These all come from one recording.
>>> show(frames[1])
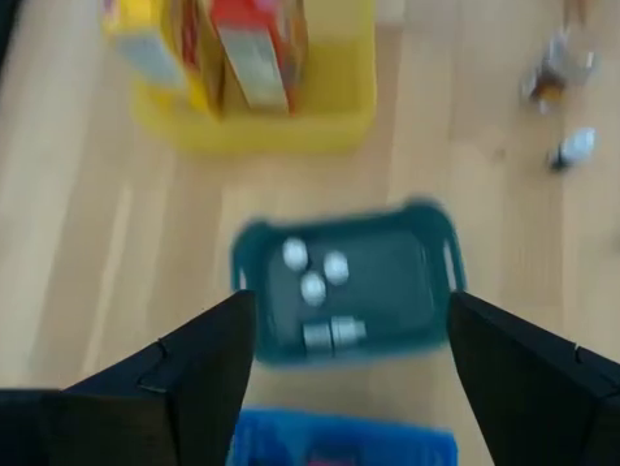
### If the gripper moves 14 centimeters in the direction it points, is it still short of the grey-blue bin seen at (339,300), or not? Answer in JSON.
{"value": true}

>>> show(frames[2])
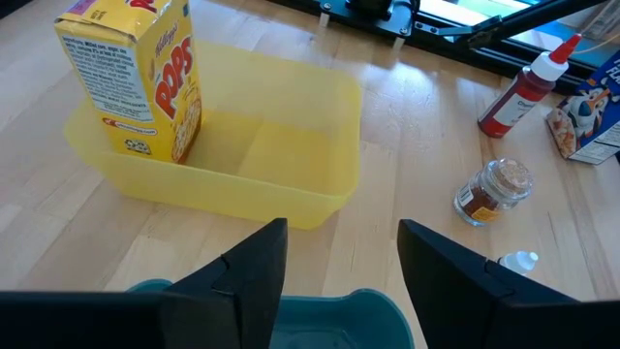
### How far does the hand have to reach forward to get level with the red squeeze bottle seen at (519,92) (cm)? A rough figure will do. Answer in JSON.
{"value_cm": 23}

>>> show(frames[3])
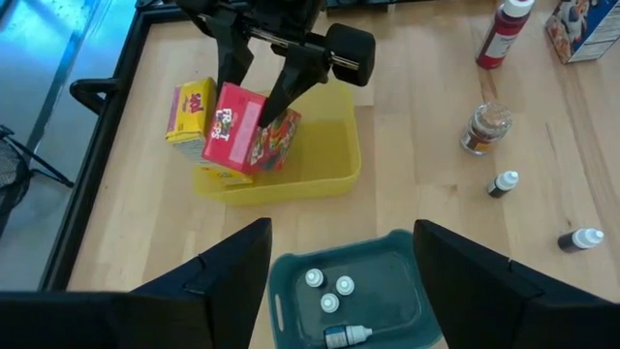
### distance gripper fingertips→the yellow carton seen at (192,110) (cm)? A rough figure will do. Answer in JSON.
{"value_cm": 25}

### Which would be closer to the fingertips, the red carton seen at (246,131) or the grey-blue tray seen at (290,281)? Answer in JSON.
{"value": "red carton"}

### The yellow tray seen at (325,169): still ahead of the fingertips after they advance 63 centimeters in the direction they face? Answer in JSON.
{"value": false}

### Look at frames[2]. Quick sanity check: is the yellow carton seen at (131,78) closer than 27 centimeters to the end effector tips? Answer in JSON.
{"value": true}

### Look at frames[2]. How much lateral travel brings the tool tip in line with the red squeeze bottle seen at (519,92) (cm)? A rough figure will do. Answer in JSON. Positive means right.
{"right_cm": 20}

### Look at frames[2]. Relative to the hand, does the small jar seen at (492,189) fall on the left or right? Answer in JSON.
{"value": "right"}

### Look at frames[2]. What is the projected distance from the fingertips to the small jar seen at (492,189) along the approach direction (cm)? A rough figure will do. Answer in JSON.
{"value_cm": 14}

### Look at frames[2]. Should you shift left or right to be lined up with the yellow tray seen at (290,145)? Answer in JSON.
{"value": "left"}

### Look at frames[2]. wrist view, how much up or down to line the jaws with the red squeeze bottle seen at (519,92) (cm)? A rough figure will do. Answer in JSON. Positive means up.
{"up_cm": 3}

